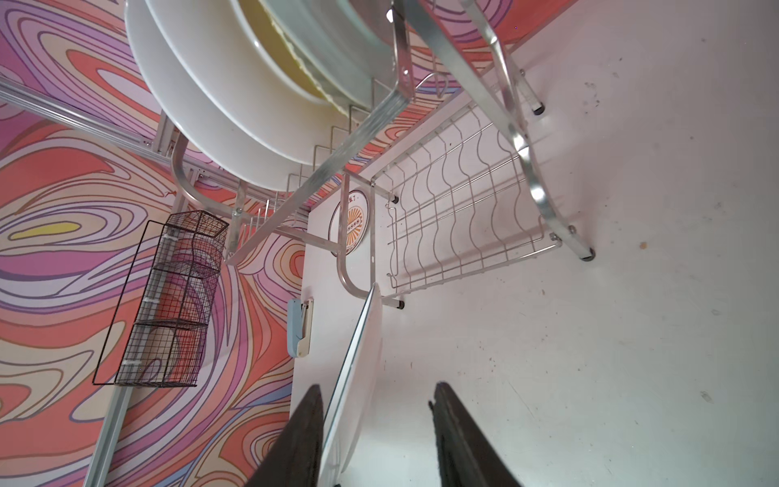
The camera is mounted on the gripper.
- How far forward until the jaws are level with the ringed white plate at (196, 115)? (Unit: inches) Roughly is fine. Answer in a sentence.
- The ringed white plate at (196, 115) lies ahead of the gripper tips, along the gripper axis, by 6 inches.
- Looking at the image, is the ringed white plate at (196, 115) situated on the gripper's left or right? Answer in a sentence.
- Relative to my fingers, the ringed white plate at (196, 115) is on my left.
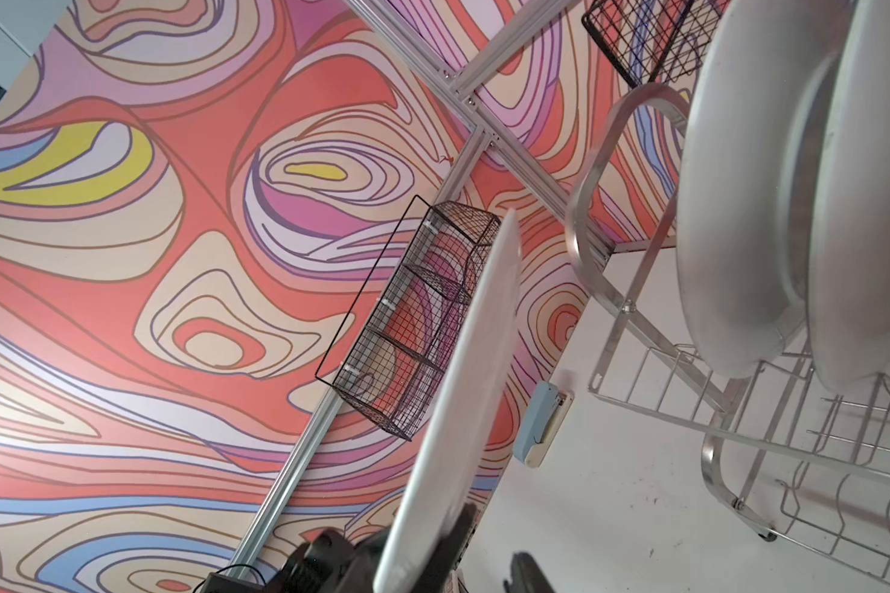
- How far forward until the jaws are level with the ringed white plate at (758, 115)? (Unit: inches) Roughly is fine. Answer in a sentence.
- The ringed white plate at (758, 115) lies ahead of the gripper tips, along the gripper axis, by 5 inches.
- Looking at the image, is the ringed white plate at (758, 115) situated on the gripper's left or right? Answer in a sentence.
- Relative to my fingers, the ringed white plate at (758, 115) is on my right.
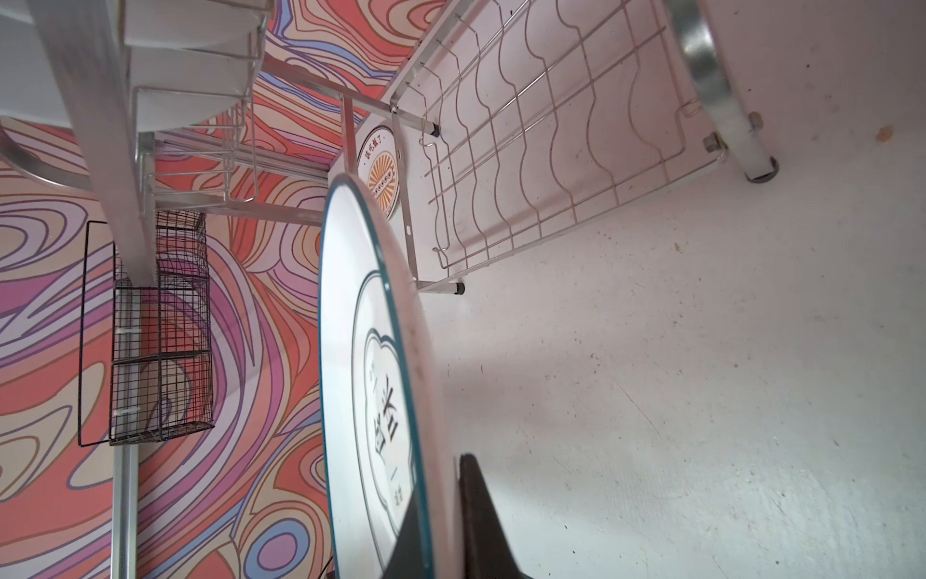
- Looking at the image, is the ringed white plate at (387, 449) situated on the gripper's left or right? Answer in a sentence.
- Relative to my fingers, the ringed white plate at (387, 449) is on my left.
